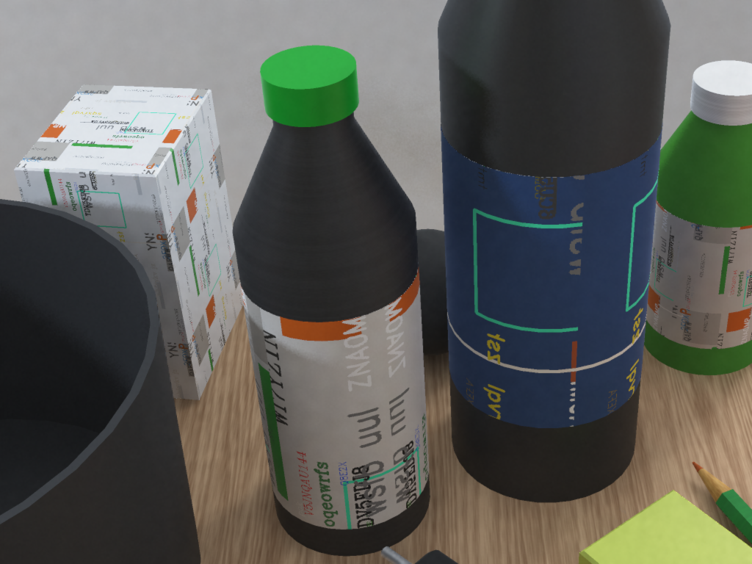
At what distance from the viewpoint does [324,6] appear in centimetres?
75.2

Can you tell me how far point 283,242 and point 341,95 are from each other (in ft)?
0.166

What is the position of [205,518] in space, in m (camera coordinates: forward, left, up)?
(0.493, 0.068, -0.094)

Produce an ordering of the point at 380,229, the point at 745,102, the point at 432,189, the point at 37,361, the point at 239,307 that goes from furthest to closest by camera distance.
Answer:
the point at 432,189, the point at 239,307, the point at 37,361, the point at 745,102, the point at 380,229

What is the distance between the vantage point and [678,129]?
50.7 cm

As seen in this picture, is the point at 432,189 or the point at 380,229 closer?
the point at 380,229

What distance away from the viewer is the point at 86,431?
0.533 metres

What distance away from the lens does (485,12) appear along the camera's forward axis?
0.385 meters

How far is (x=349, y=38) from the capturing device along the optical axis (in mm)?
763

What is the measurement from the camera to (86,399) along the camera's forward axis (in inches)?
20.56

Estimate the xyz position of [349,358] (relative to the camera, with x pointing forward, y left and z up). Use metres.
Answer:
(0.416, 0.009, -0.025)

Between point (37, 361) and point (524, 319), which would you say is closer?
point (524, 319)

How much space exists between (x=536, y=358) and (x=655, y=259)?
11.0 cm

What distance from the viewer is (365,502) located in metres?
0.457

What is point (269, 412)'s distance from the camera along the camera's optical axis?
44.6 cm

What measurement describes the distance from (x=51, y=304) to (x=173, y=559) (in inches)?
5.00

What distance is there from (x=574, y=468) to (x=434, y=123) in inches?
14.36
